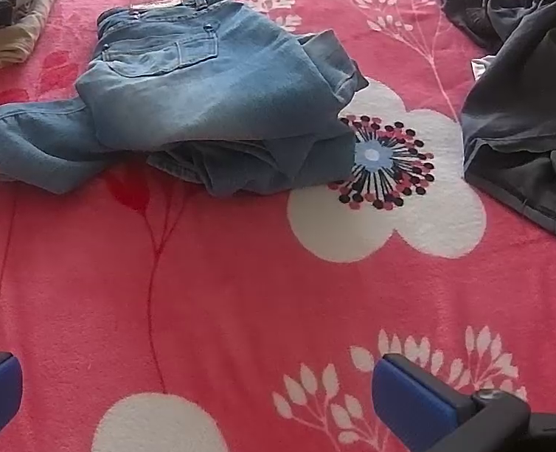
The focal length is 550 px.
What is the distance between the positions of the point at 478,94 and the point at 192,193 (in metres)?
0.352

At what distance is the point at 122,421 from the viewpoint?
0.367m

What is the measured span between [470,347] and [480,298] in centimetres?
5.0

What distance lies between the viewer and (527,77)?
1.926ft

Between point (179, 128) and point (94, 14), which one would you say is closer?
point (179, 128)

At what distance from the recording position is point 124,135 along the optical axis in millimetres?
465

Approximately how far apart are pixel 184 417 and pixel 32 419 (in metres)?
0.115

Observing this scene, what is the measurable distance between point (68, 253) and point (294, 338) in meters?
0.205

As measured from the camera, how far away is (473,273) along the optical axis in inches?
18.36

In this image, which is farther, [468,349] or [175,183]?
[175,183]

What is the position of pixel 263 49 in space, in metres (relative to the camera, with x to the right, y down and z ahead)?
(-0.010, -0.159, 0.479)

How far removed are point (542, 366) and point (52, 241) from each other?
0.436 metres

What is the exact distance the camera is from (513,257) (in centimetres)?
48.2

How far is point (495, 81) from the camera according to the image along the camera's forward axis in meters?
0.598

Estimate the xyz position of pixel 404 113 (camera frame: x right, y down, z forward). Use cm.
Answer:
(14.2, -12.4, 59.3)

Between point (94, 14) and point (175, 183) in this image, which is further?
point (94, 14)

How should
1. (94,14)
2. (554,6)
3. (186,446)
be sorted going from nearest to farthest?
(186,446) → (554,6) → (94,14)

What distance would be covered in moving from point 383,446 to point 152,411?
0.169 m

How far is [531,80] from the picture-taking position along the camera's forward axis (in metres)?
0.585

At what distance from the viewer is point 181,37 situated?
1.842 feet

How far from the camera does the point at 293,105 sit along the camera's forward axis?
412 mm

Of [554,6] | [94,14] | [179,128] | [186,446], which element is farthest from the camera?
[94,14]

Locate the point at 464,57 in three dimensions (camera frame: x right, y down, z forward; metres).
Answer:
(0.251, -0.220, 0.677)
